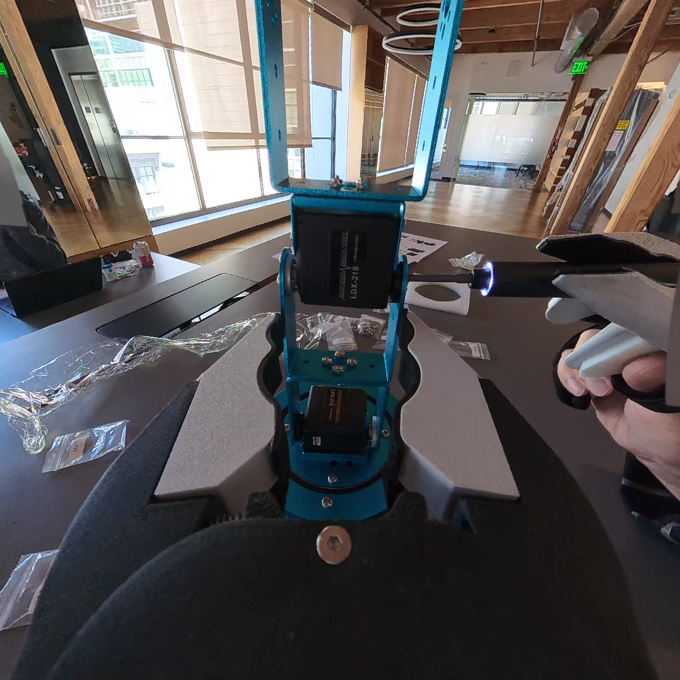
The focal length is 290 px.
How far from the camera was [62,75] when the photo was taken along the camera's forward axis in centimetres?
198.5

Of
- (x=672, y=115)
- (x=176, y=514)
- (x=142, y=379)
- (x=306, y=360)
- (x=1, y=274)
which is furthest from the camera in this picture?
(x=672, y=115)

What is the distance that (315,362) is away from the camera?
16.3 centimetres

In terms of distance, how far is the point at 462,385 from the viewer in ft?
0.291

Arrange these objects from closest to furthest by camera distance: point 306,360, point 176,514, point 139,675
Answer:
point 139,675 < point 176,514 < point 306,360

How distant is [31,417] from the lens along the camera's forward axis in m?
0.280

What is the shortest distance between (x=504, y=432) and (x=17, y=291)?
159.4 cm

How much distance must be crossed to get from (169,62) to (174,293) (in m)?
4.087

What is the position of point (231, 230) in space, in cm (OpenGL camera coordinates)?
(-150.4, 152.5, -407.9)

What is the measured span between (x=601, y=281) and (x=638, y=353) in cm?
4.9

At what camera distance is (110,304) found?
0.493 meters

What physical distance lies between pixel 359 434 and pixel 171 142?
4.385m

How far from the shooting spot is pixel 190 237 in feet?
11.630

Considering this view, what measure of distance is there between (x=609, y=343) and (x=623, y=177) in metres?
6.987

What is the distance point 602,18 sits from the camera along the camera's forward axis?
15.496 ft

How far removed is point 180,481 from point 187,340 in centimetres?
37.9

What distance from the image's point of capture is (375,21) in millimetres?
4981

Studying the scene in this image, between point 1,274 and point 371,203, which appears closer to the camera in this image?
point 371,203

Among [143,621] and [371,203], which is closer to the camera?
[143,621]

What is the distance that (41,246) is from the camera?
1447 millimetres

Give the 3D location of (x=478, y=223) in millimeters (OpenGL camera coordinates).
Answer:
(2320, 1943, -4862)

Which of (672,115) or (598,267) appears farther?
(672,115)

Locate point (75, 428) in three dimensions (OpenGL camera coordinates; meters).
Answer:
(-0.261, -0.087, -0.291)
